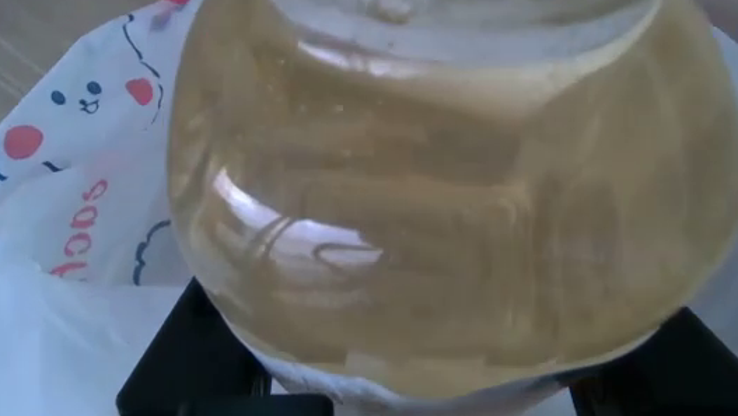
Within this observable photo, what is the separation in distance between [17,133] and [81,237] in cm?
4.3

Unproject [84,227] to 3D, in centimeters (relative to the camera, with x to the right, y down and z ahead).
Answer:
(-10.6, 0.7, 16.9)

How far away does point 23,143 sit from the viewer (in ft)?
0.474

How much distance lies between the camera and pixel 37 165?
0.150 meters

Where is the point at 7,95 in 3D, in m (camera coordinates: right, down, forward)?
(-0.226, -0.070, 0.280)

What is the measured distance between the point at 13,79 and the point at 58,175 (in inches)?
7.55

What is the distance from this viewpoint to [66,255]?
0.163 metres

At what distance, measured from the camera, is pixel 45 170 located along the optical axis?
0.153 meters

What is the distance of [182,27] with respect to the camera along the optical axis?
0.190 m

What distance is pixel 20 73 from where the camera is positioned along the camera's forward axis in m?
0.290

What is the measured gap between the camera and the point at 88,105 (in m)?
0.165

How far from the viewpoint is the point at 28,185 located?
0.149 meters

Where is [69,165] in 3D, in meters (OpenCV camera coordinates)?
(-0.107, -0.015, 0.160)

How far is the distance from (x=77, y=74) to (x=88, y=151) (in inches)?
1.09

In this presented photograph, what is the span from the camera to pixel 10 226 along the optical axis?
0.473ft
